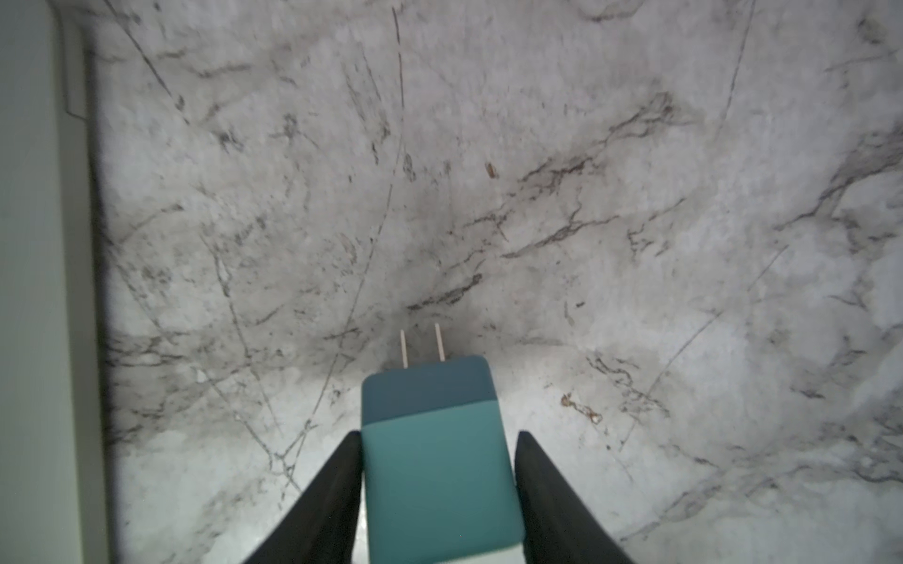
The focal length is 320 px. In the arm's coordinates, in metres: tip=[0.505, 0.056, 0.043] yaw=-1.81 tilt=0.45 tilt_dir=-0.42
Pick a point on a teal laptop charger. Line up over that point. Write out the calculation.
Teal laptop charger: at (435, 464)
Where the gripper would land: (442, 454)
Offset right in the picture ≈ -0.003 m
Offset up in the picture ≈ 0.007 m (as if seen from straight overhead; perspective puts the point's pixel below the landing spot)
Picture right, in the arm's axes = (cos(yaw), sin(yaw)) = (cos(-1.81), sin(-1.81)) = (-0.237, -0.972)
Picture up, in the arm's axes = (-sin(yaw), cos(yaw)) = (0.972, -0.237)
Move = offset right * picture right + offset up * picture up = -0.003 * (-0.237, -0.972) + 0.007 * (0.972, -0.237) = (0.008, 0.001) m
Goal = tip + move = (0.505, 0.056) + (0.008, 0.001) = (0.513, 0.057) m
Distance to move = sqrt(0.008^2 + 0.001^2) = 0.008 m
Lined up already (within 0.02 m)? 0.008 < 0.02, so yes
